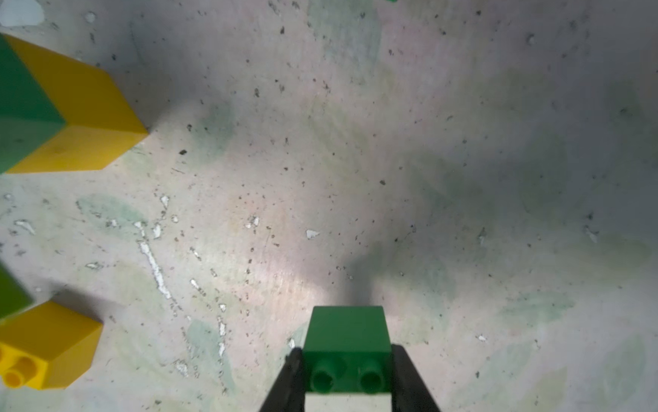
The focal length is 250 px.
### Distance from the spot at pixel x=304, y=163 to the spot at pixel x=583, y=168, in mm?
143

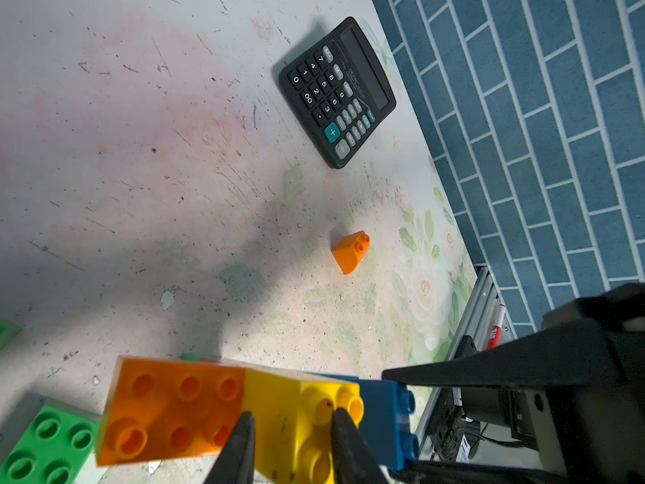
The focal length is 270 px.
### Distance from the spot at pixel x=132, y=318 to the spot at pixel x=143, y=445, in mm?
109

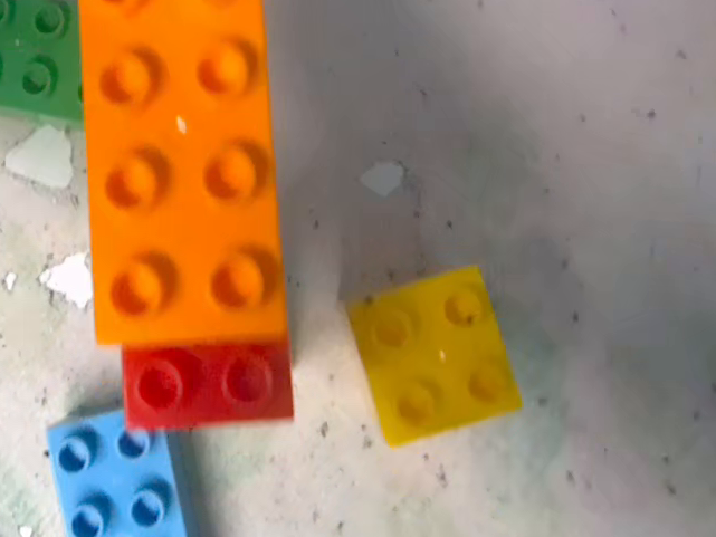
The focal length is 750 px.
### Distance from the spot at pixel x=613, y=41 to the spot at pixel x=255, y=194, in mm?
150

